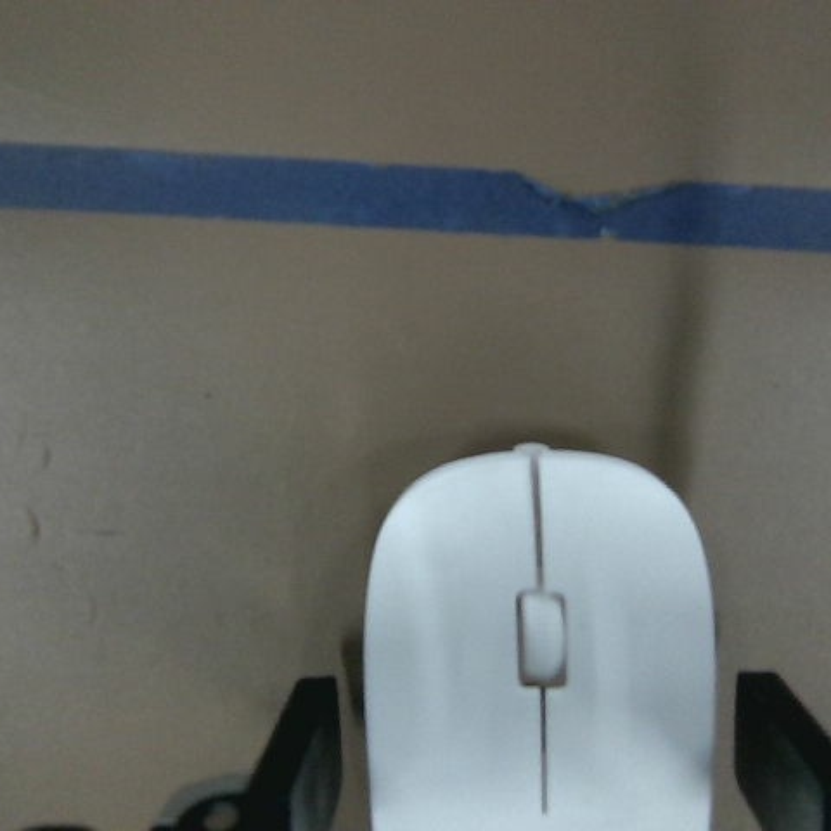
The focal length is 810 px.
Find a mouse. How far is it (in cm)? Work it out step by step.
Pixel: (542, 650)
Edge pixels: (364, 637), (714, 637)
Size in pixels = 714 - 364 = 350 px
Physical size ≈ 5.6 cm
Distance from the camera = focal length · physical size / size in pixels = 810 · 5.6 / 350 = 13.0 cm
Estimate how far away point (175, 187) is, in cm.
12.8
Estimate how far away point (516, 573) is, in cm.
12.5
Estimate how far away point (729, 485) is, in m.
0.14
